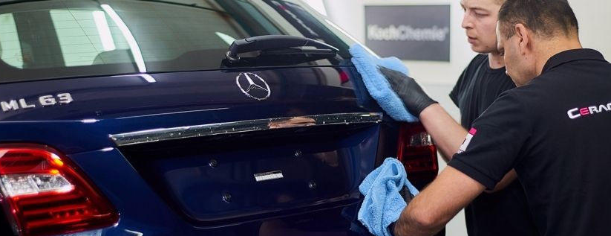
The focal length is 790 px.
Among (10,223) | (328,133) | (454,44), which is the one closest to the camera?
(10,223)

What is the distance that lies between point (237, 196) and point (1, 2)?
672 mm

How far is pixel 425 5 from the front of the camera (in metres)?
4.68

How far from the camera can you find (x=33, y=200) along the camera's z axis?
150cm

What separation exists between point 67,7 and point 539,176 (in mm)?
1107

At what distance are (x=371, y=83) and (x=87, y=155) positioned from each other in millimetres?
730

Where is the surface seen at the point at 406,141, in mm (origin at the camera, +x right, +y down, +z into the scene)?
(256, 60, 2001)

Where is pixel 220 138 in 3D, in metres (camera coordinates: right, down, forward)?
(-0.18, 0.04, 1.67)

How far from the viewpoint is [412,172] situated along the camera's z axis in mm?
2017

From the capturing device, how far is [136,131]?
157 cm

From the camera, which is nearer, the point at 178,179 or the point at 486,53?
the point at 178,179

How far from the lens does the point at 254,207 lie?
1.73 metres

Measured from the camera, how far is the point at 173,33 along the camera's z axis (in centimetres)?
185

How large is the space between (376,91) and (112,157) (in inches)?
26.5

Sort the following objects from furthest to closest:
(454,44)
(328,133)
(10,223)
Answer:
(454,44)
(328,133)
(10,223)

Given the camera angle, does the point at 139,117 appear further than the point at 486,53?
No

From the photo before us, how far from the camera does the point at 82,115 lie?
1534 millimetres

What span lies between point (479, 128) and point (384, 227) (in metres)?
0.34

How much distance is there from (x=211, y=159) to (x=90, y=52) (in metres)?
0.34

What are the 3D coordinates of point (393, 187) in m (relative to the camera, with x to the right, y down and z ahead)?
(0.21, 0.16, 1.86)

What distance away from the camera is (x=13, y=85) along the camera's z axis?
5.08 feet

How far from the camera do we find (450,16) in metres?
4.58

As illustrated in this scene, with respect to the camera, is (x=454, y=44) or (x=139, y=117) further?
(x=454, y=44)
